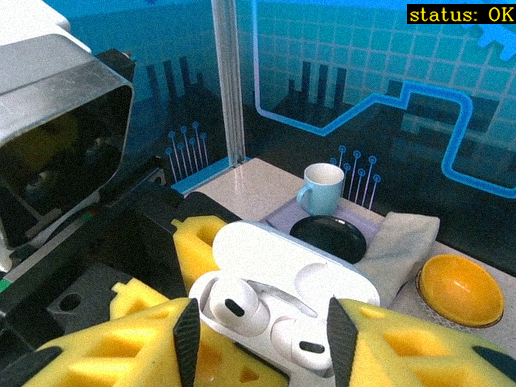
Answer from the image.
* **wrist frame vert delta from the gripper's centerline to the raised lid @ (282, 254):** Up 0.3 inches.
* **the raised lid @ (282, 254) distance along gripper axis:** 0.7 inches.
